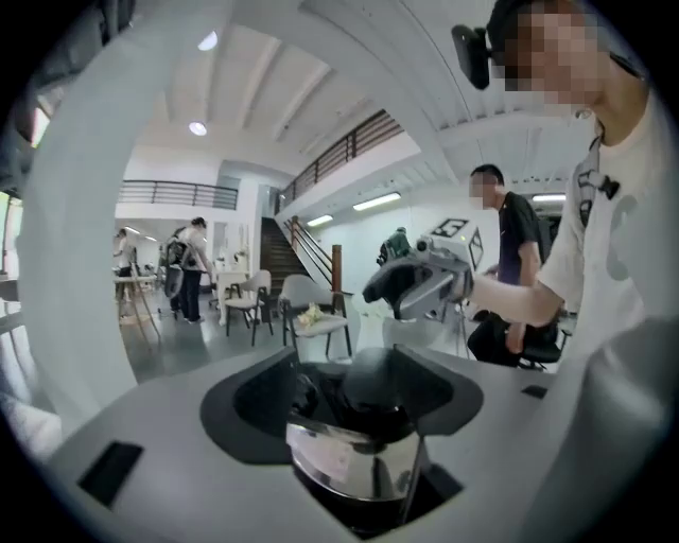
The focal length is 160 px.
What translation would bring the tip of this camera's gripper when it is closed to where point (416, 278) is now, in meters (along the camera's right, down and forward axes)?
(0.106, -0.040, 0.128)

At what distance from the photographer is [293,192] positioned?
4.630m

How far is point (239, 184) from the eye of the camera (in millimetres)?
4595

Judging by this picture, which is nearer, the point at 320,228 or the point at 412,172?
the point at 412,172

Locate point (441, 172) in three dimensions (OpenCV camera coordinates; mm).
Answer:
(1789, -1780, 2378)

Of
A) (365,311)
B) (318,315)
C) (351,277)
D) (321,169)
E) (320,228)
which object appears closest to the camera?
(365,311)

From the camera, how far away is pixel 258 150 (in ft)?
15.022

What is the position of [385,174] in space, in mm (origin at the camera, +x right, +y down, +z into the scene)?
(690, -1564, 2346)

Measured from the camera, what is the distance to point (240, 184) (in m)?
4.598

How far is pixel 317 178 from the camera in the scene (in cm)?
366.8

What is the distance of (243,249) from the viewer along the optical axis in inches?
84.68

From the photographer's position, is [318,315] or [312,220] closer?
[318,315]

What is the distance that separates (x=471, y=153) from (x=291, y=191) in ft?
15.747

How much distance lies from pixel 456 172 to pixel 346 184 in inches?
79.51

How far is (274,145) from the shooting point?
4.856 metres

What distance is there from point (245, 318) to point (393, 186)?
3.621m

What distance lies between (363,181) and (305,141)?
459.6cm

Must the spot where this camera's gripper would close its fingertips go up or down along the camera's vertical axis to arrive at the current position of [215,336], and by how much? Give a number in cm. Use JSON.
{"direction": "down", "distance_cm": 76.7}

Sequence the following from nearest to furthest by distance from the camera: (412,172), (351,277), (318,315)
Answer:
(318,315) → (412,172) → (351,277)

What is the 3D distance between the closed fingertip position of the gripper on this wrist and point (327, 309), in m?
1.366

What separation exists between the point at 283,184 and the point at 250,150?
175.7 cm

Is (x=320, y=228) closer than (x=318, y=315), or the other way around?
(x=318, y=315)

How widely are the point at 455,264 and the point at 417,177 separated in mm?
3318

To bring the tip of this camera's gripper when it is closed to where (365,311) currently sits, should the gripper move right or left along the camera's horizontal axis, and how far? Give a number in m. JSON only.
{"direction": "right", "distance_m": 0.055}

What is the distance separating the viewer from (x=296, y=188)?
447.8 centimetres

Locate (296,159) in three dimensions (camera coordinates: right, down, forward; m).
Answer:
(-1.858, -4.396, 5.495)

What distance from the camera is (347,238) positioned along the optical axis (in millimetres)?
4492
